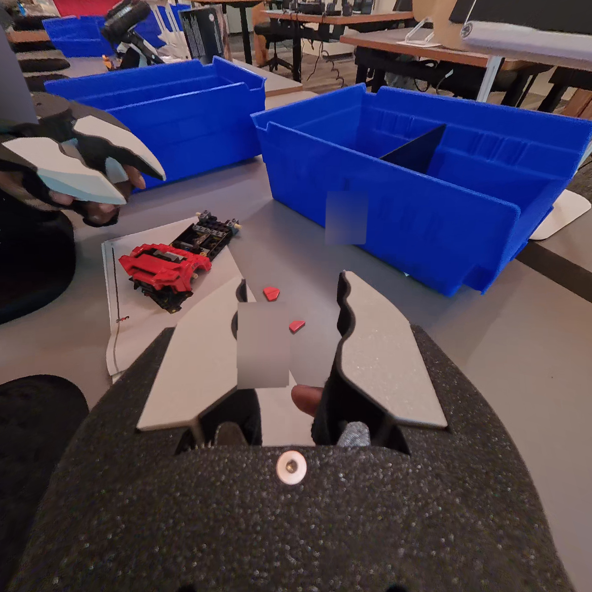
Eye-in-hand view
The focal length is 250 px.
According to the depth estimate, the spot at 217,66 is 46.4 cm from the camera.
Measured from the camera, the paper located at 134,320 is 22.9 cm away.
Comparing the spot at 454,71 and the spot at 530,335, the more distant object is the spot at 454,71.
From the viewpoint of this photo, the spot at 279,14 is 209.8 cm away.
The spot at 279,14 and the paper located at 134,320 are 304.5 cm apart.
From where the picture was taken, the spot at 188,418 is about 6.2 cm away.
